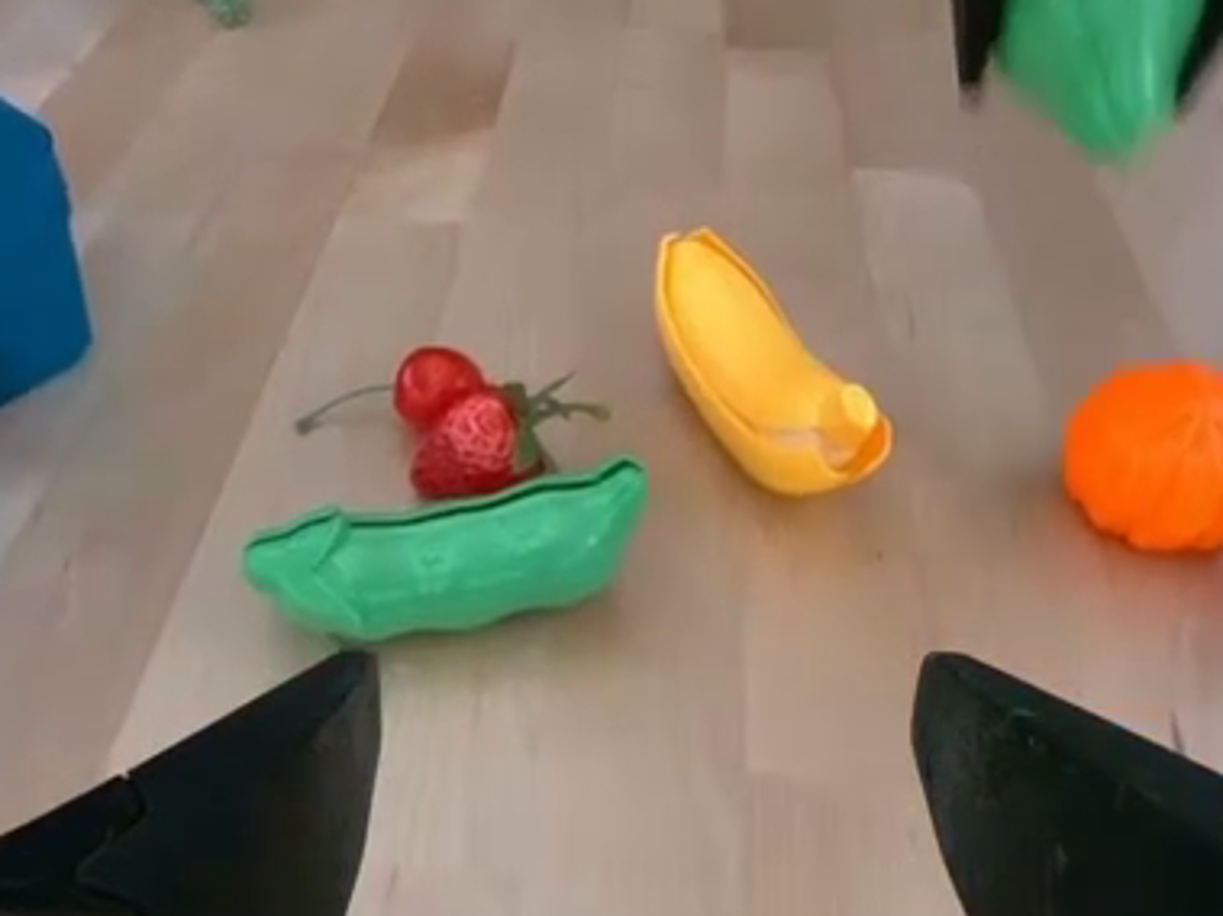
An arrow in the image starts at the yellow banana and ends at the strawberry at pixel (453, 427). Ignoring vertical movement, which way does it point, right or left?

left

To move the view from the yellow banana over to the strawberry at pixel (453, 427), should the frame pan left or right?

left

